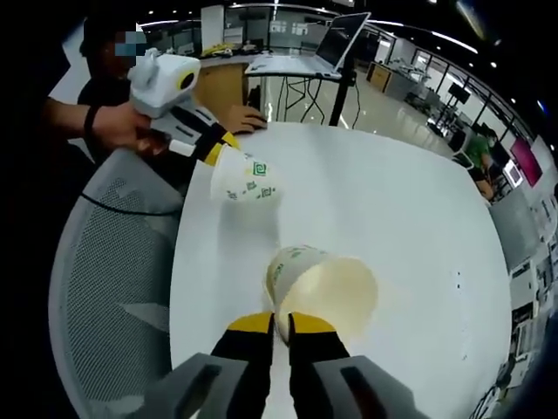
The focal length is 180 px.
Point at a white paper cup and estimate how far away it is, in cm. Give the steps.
Location: (242, 178)
Endpoints: (241, 201), (255, 159)
Size in pixels = √((255 − 241)² + (201 − 159)²) = 44 px
Actual size ≈ 4.9 cm
Depth = focal length × actual size ÷ size in pixels = 180 × 4.9 ÷ 44 = 20.0 cm
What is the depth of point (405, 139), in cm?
192.0
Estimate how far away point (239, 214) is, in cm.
30.5
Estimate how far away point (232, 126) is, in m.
0.391
